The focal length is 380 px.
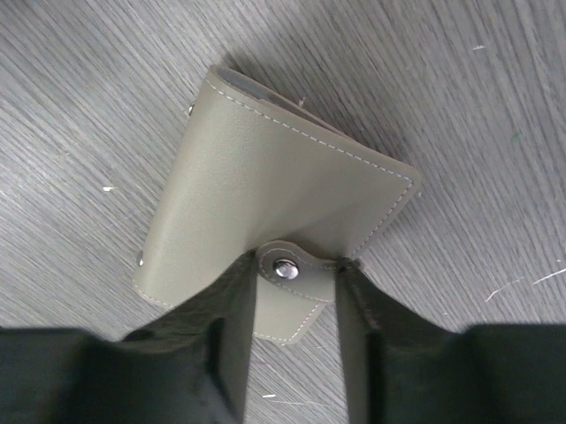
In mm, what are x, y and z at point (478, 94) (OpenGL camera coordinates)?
(62, 38, -118)

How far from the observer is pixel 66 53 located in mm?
127

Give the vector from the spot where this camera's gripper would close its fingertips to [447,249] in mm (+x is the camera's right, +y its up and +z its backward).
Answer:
(64, 4, -6)

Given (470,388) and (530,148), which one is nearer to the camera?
(470,388)

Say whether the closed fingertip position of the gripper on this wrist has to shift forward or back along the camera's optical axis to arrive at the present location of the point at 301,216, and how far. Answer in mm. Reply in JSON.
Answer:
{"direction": "back", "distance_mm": 21}

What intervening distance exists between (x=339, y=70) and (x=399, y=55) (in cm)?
1.9

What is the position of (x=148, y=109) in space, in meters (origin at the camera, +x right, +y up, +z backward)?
(-0.046, 0.035, -0.135)

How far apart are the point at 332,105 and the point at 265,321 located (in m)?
0.090

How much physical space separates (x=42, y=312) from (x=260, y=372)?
0.123 metres

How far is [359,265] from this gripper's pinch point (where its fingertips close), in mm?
31

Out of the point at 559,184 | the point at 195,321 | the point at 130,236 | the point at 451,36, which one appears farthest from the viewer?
the point at 130,236

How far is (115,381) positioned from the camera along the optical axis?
4.3 centimetres

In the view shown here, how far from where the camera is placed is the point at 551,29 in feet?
0.347

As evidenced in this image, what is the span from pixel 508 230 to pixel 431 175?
0.042 meters

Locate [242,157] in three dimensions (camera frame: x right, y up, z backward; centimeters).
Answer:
(-1.2, 1.7, -11.8)

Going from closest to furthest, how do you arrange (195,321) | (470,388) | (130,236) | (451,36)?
(470,388) → (195,321) → (451,36) → (130,236)

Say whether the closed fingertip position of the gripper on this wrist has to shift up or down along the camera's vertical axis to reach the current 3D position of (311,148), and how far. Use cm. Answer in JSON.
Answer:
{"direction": "up", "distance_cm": 3.9}

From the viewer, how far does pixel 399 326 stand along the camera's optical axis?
0.252ft

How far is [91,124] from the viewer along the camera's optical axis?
14.1cm

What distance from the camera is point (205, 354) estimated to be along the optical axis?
6.8 centimetres

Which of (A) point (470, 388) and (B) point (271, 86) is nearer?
(A) point (470, 388)

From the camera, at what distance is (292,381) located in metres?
0.224

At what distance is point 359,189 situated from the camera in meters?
0.120

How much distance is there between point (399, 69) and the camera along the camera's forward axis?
0.117m

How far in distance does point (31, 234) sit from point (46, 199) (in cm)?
2.5

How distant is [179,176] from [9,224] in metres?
0.100

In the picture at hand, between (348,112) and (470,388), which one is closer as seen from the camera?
(470,388)
